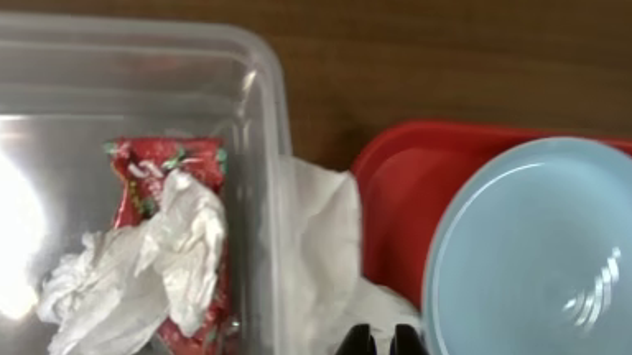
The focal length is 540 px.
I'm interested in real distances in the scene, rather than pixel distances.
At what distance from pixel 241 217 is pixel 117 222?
0.181 feet

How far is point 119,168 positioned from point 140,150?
1.2 cm

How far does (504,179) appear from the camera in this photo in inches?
11.91

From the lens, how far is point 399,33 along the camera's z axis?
30.6 cm

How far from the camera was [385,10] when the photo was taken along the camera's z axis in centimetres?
30.6

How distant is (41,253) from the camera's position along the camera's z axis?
0.264 metres

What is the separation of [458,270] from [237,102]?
151mm

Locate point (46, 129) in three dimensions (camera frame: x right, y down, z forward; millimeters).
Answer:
(-125, -23, 269)

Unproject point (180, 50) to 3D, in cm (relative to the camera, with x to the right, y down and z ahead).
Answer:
(-4.6, -4.4, 19.1)

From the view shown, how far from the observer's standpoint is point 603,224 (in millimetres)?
311

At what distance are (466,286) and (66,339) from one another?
0.195 meters

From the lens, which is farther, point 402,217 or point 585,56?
point 585,56

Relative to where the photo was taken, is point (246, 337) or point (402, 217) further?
point (402, 217)

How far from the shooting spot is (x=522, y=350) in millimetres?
297

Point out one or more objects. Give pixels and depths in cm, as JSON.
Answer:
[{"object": "crumpled tissue", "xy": [132, 293], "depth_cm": 23.9}, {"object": "red wrapper", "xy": [153, 166], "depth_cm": 25.2}]

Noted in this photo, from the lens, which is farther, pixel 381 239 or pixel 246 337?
pixel 381 239

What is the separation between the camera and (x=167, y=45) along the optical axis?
0.189m

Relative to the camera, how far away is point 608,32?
0.331 m
